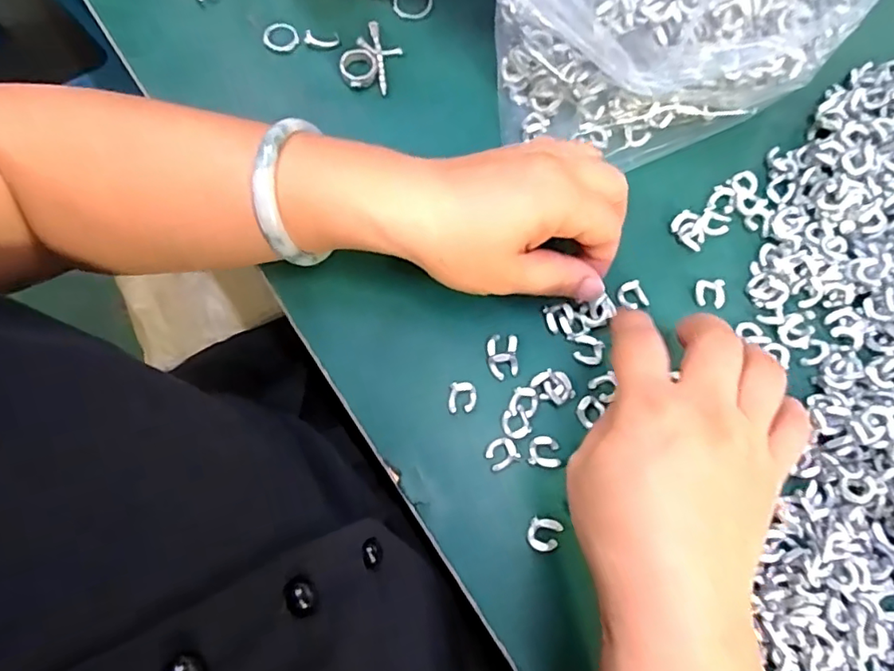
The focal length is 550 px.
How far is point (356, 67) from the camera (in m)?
0.320
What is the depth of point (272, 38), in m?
0.329
